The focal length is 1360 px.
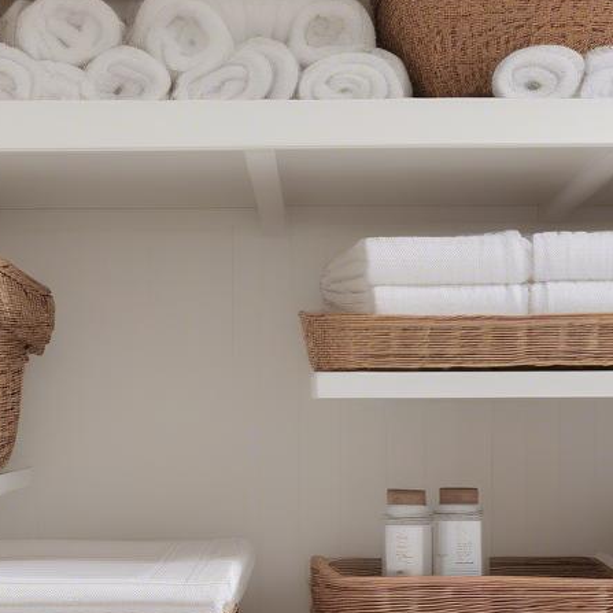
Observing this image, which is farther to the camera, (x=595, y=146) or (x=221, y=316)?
(x=221, y=316)

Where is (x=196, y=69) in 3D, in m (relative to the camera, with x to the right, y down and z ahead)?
(-0.12, -0.26, 1.53)

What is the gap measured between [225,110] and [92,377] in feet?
1.64

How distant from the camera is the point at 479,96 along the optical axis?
1610mm

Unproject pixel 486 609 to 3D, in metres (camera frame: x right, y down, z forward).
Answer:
(0.19, 0.32, 1.43)

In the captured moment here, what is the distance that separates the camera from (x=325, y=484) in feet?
5.97

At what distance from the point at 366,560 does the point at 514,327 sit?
1.42 feet

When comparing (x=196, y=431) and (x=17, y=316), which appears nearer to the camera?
(x=17, y=316)

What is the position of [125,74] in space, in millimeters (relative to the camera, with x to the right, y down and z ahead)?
(-201, -255, 1525)

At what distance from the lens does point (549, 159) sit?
1560mm

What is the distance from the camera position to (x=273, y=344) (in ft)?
6.00

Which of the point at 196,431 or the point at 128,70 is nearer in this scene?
the point at 128,70

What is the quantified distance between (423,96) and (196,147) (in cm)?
33

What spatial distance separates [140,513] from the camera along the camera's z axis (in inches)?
71.1

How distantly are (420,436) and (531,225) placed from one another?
0.32 meters

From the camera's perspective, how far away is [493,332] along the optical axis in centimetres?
147

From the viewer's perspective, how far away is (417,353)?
1474 mm

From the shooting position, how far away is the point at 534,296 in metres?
1.49

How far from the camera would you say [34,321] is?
1.65 meters

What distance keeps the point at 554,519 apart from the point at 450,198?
450 mm

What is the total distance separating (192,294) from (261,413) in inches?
7.3
